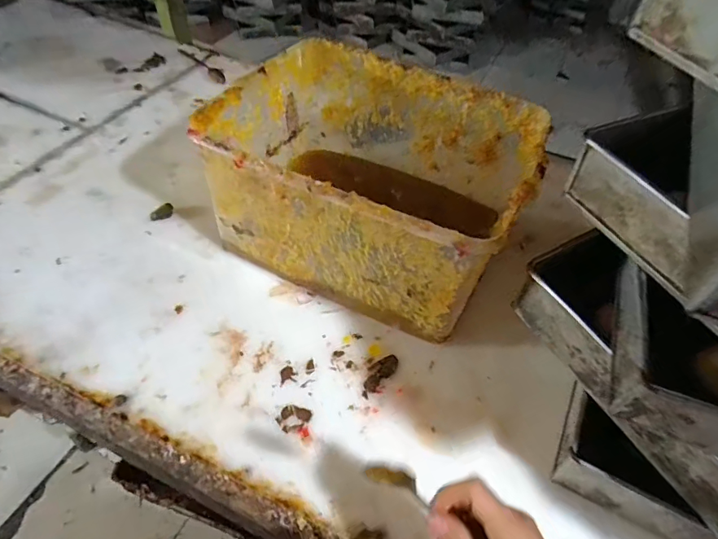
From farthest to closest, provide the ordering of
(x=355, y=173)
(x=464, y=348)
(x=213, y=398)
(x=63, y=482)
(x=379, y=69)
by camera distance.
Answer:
(x=63, y=482) > (x=355, y=173) > (x=379, y=69) > (x=464, y=348) > (x=213, y=398)

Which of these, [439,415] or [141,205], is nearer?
[439,415]

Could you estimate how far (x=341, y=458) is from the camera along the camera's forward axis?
1.545 feet

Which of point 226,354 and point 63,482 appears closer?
point 226,354

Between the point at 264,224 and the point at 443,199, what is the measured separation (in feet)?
0.900

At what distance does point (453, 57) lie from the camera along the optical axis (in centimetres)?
267.5

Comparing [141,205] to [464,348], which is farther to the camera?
[141,205]

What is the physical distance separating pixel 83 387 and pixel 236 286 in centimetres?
20.0

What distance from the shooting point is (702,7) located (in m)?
0.304

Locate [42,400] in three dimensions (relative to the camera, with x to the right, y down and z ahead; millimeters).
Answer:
(-342, 142, 504)

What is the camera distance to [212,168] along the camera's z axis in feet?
1.715

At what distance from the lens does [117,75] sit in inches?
36.38

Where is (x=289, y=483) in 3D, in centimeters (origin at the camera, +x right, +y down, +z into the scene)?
(-6.7, 20.7, 45.0)

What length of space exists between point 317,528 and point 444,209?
44.2 centimetres

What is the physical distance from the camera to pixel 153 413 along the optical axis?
0.486 metres

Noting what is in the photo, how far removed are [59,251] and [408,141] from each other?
1.657 feet

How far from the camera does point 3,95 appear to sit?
823 mm

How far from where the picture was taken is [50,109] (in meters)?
0.810

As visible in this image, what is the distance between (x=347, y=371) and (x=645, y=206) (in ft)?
1.105

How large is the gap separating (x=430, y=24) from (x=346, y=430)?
8.451ft

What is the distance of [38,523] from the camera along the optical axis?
1.173m

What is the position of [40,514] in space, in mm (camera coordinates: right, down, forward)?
(-812, 623, 1185)

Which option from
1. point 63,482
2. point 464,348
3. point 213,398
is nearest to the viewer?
point 213,398
